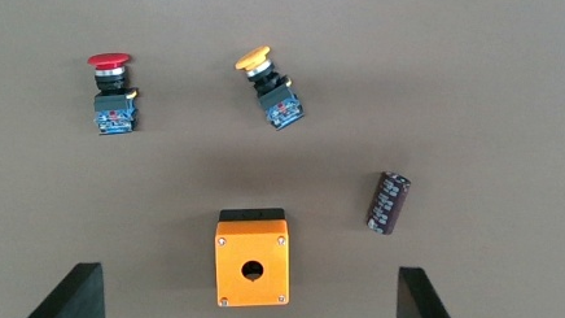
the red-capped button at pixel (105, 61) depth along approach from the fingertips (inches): 13.1
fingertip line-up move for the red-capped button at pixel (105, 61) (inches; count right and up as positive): -6.4, +2.2
